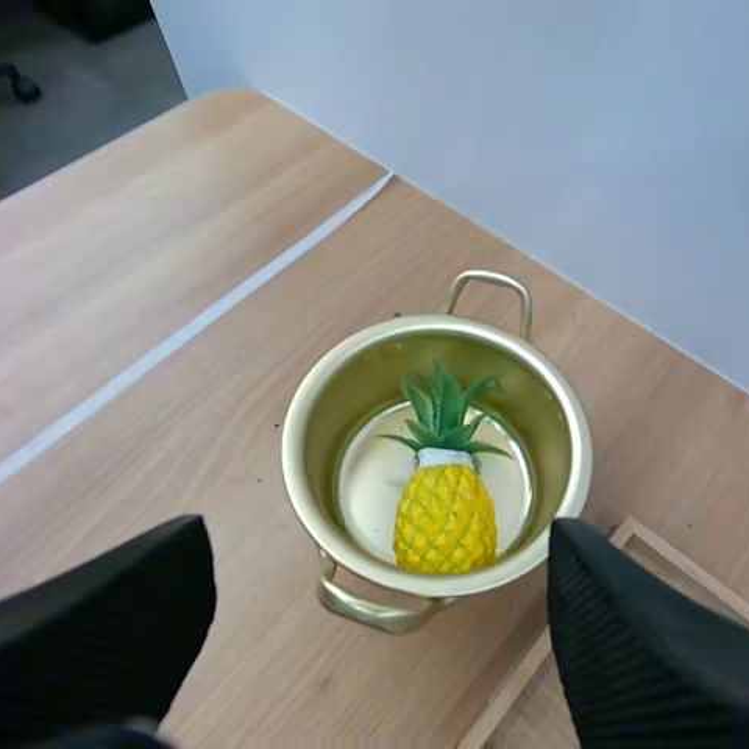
Suppose the photo fades out column by column, beginning on the right. Is the looped handle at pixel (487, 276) gone before the middle of the picture?

Yes.

If the goal is to get the looped handle nearer the photo's vertical midline, should I tap its left or right side?

Right.

